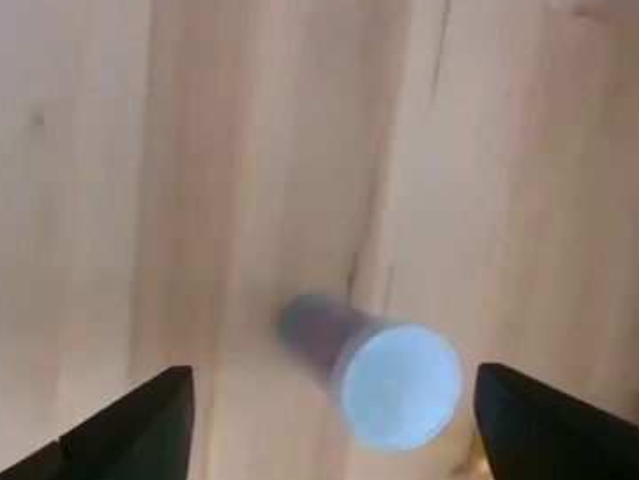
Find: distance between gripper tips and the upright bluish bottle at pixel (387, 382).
9 millimetres
